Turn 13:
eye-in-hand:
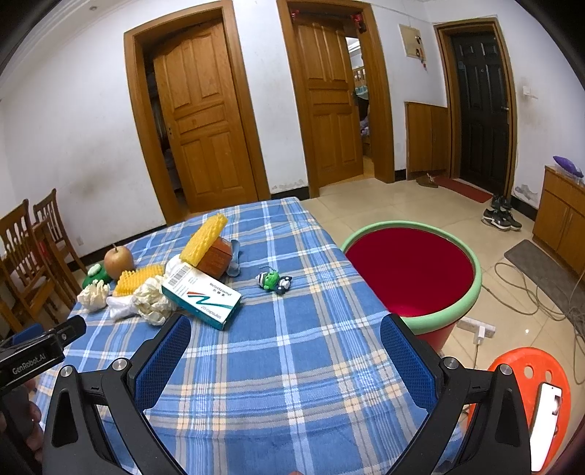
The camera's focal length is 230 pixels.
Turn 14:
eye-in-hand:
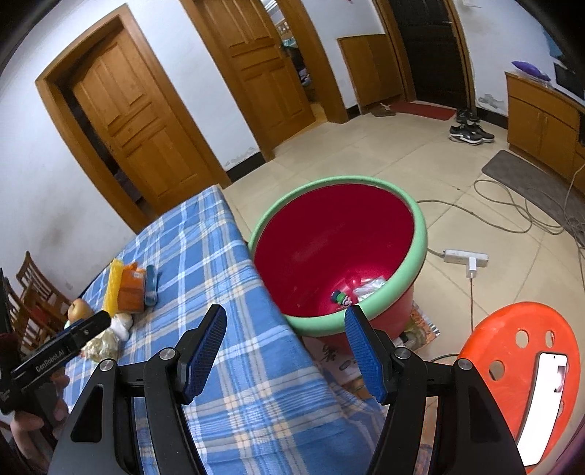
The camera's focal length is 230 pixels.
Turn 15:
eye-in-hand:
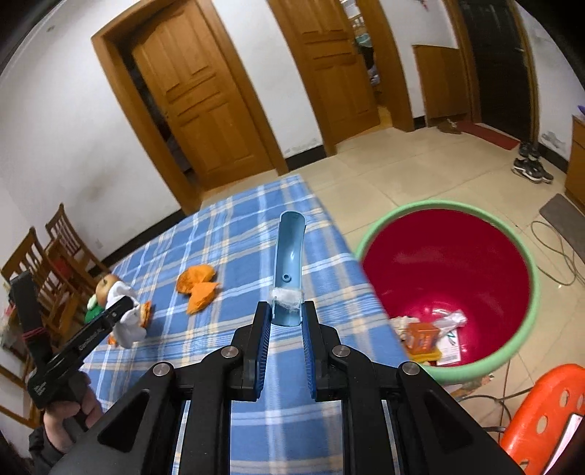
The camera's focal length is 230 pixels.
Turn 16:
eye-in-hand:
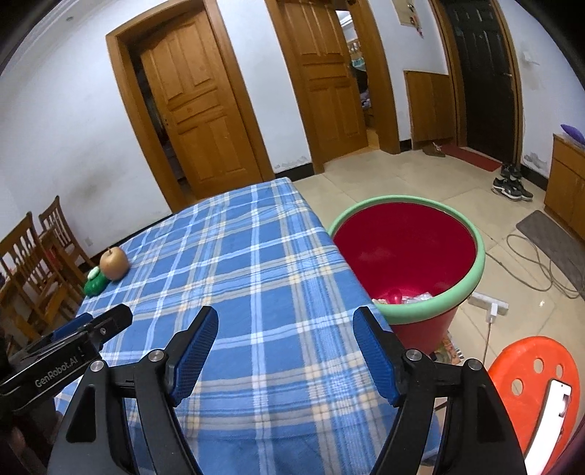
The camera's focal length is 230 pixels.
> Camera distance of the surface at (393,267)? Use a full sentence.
In camera coordinates, the surface at (393,267) has a depth of 440mm.
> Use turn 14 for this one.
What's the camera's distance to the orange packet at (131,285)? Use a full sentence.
The orange packet at (131,285) lies at roughly 263mm from the camera.
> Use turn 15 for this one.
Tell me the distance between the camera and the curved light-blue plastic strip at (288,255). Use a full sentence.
The distance from the camera to the curved light-blue plastic strip at (288,255) is 142mm.
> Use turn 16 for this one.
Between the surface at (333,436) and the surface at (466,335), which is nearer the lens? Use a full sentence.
Of the surface at (466,335) and the surface at (333,436), nearest the camera position is the surface at (333,436).
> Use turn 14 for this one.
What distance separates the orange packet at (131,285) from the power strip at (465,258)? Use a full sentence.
The power strip at (465,258) lies at a distance from the orange packet at (131,285) of about 932mm.
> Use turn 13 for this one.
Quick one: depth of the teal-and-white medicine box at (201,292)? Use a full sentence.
The camera is separated from the teal-and-white medicine box at (201,292) by 247mm.
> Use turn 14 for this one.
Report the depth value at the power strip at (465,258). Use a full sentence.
The distance between the lens and the power strip at (465,258) is 626mm.
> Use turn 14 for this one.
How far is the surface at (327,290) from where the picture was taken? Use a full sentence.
Looking through the camera, the surface at (327,290) is about 484mm away.
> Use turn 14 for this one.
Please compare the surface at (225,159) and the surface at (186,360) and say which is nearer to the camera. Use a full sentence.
Between the surface at (225,159) and the surface at (186,360), the lens is nearest to the surface at (186,360).
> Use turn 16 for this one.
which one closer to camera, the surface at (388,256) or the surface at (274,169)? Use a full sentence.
Comparing how far the surface at (388,256) and the surface at (274,169) are from the camera, the nearer is the surface at (388,256).
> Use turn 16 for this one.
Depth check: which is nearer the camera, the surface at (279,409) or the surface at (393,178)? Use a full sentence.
Of the surface at (393,178) and the surface at (279,409), the one nearer the lens is the surface at (279,409).
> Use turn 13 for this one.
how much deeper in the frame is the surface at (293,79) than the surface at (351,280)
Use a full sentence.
Seen from the camera, the surface at (293,79) lies further off than the surface at (351,280) by about 1186mm.
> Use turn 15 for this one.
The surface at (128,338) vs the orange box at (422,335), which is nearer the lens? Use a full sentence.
Of the surface at (128,338) and the orange box at (422,335), the one in front from the camera's view is the surface at (128,338).
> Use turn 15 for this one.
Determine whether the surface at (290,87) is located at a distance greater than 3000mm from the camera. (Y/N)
N
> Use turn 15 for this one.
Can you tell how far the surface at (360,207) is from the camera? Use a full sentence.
The camera sees the surface at (360,207) at a depth of 1196mm.
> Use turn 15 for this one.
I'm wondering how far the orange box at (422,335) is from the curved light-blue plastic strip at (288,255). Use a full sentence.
The distance of the curved light-blue plastic strip at (288,255) from the orange box at (422,335) is about 310mm.
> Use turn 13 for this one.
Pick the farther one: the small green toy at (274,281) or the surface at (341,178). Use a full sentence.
Depth comparison of the small green toy at (274,281) and the surface at (341,178): the farther is the surface at (341,178).
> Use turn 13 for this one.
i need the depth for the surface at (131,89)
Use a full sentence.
The camera sees the surface at (131,89) at a depth of 1135mm.
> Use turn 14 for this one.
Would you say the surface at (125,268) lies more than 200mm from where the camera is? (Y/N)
Y
